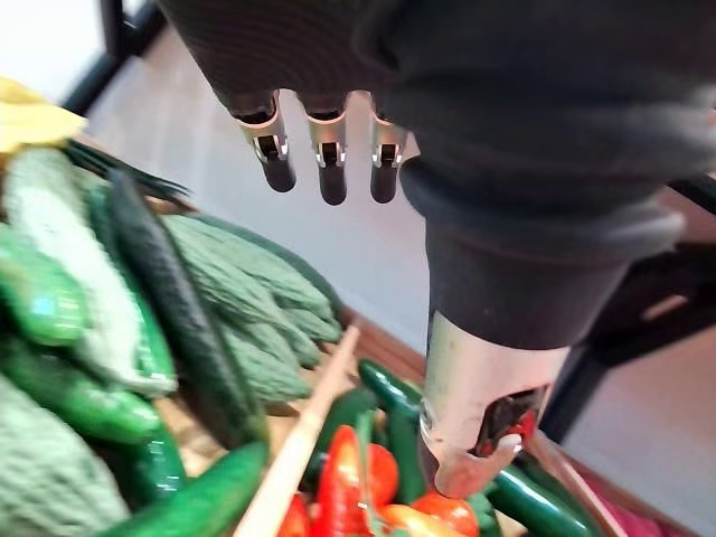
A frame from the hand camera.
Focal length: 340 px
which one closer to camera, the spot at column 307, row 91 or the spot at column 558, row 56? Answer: spot at column 558, row 56
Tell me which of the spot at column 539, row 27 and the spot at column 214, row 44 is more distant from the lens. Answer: spot at column 214, row 44
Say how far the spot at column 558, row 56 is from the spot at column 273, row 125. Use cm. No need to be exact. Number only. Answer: 11
